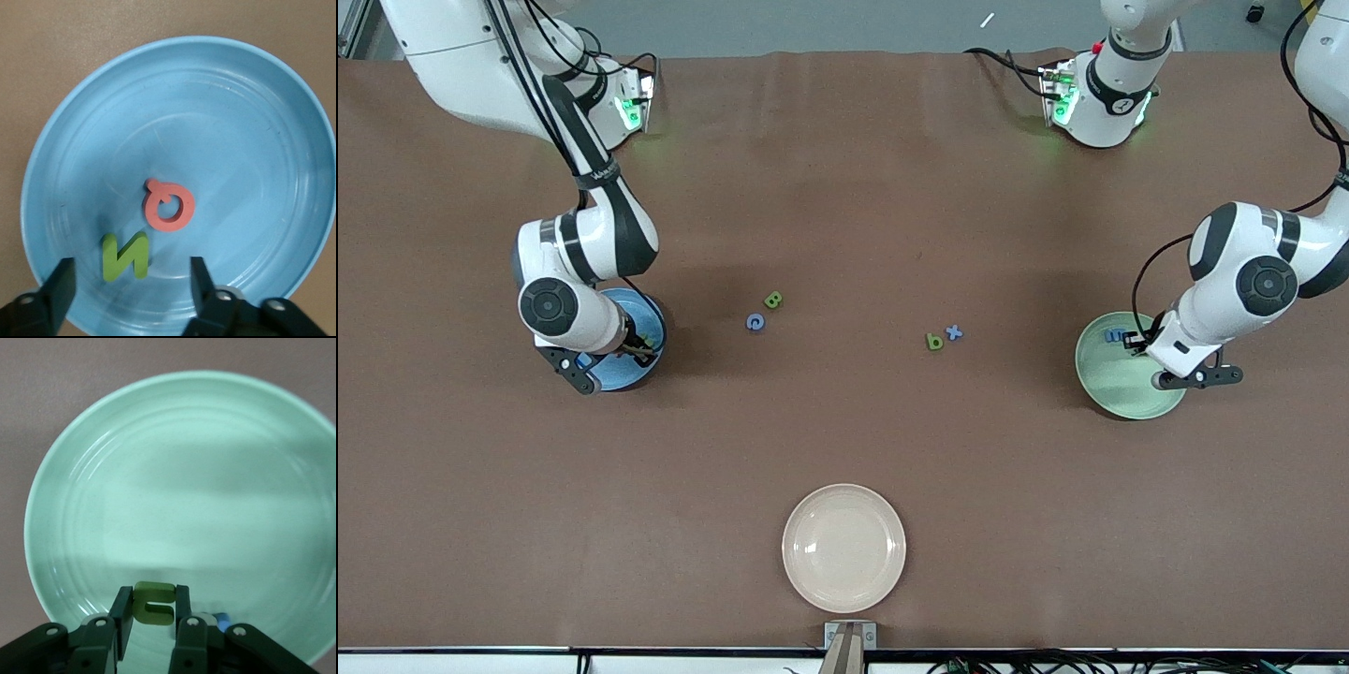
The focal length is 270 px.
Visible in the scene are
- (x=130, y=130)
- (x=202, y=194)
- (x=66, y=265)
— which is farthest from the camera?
(x=202, y=194)

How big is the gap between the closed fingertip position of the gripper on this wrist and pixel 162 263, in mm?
33

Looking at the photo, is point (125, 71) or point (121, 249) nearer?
point (125, 71)

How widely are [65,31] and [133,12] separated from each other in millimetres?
40

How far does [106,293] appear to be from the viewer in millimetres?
178

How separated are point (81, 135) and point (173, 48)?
69mm

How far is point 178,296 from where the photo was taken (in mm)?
197

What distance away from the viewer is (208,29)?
16.7cm

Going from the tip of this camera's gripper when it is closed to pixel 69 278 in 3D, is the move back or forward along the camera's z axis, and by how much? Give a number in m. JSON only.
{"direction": "back", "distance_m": 0.024}

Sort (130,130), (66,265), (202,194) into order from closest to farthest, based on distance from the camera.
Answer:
(66,265) → (130,130) → (202,194)

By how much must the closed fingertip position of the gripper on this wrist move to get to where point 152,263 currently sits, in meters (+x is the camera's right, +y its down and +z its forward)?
(0.011, 0.006, 0.024)

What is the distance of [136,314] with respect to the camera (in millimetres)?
185

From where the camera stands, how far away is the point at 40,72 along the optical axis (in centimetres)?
14.7

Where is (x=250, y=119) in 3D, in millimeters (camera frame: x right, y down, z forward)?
(54, -32, 180)

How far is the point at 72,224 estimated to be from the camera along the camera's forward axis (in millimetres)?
165

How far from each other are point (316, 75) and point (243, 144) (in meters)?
0.072

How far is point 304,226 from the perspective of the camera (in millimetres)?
199

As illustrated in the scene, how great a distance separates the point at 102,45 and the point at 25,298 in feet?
0.439

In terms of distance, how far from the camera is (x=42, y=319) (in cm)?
9.0

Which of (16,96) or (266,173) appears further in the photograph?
(266,173)

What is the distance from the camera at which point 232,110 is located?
0.176 m

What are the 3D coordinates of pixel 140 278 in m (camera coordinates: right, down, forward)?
(-0.019, 0.074, 0.179)

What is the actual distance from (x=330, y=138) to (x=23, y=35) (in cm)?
18.9

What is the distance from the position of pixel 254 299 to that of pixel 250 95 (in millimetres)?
146

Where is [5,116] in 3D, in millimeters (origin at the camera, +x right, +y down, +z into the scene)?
(-92, -30, 147)

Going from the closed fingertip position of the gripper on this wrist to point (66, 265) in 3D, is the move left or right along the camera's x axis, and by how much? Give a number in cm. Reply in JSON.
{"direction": "left", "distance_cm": 3.2}
